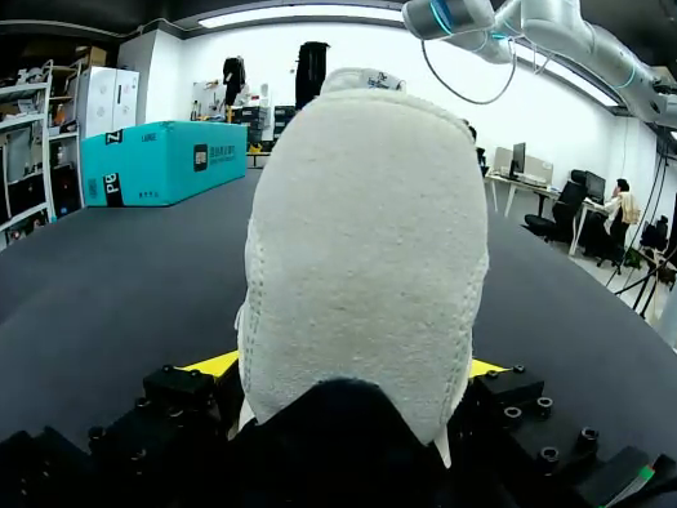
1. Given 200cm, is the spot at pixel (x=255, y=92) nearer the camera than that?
no
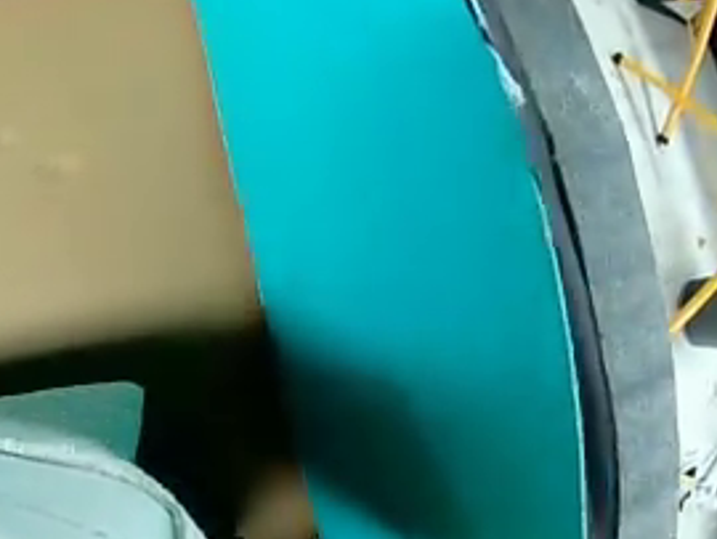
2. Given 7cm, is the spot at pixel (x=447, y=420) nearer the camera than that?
no
